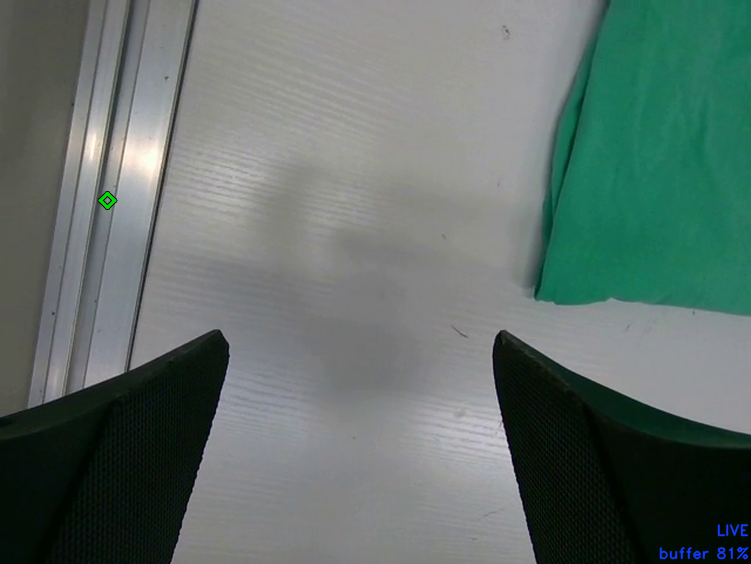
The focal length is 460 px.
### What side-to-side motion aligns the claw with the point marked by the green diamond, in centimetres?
12.7 left

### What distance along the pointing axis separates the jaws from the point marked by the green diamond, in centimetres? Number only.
9.3

